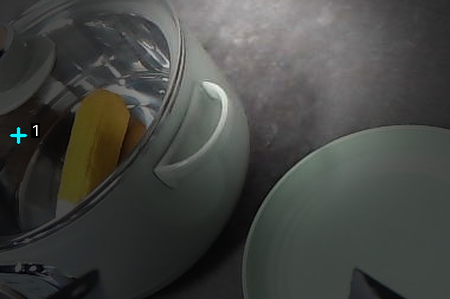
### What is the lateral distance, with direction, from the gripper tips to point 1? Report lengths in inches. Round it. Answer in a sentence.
I'd say 7 in left.

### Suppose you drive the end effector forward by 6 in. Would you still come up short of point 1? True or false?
True.

